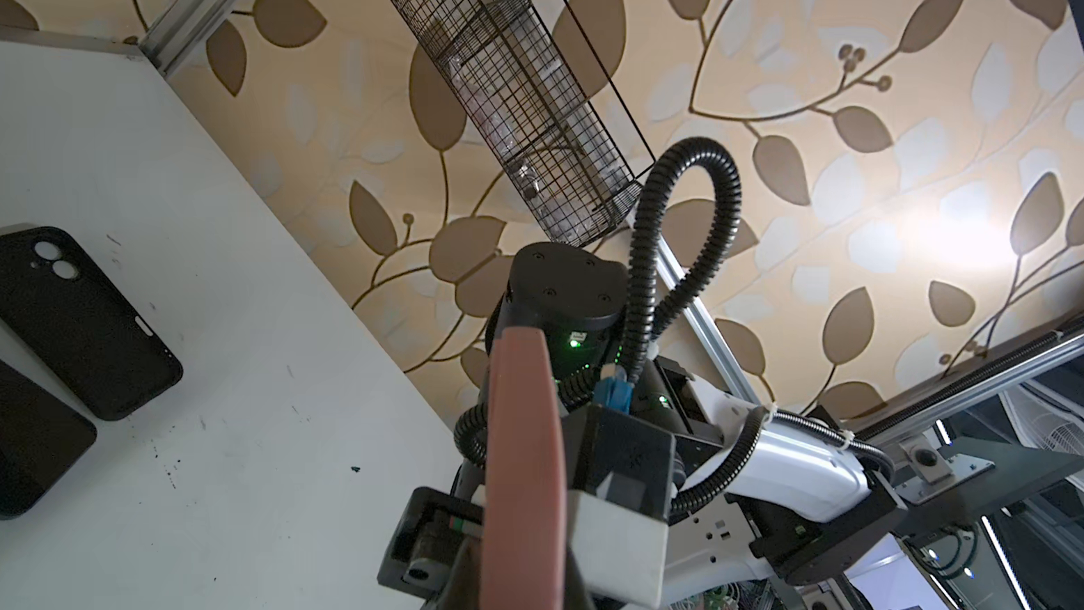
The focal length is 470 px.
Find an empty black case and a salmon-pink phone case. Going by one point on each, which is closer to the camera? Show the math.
Empty black case: at (65, 317), depth ~ 35.6 cm
Salmon-pink phone case: at (521, 498), depth ~ 6.6 cm
Depths: 6.6 < 35.6
Answer: salmon-pink phone case
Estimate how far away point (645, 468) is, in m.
0.152
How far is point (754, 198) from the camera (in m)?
0.642
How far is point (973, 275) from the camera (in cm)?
65.0
